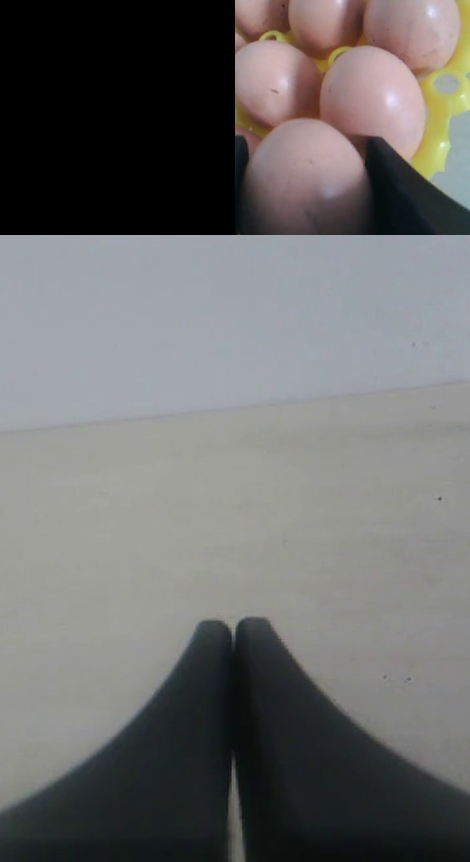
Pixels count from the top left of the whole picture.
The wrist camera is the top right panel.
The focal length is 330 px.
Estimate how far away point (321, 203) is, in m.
0.086
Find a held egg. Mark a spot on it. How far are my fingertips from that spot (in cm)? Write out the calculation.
Where the fingertips would meet: at (308, 161), depth ≈ 12.0 cm
Held egg: at (304, 187), depth ≈ 8.7 cm
Forward = object depth − fingertip depth = 8.7 − 12.0 = -3.3 cm
Right of the fingertips ≈ -0.1 cm
Down from the fingertips ≈ -0.2 cm
Total distance = √(forward² + right² + down²) = √((-3.3)² + (-0.1)² + (-0.2)²) = 3.3 cm
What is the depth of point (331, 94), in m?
0.130
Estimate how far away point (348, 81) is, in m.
0.125
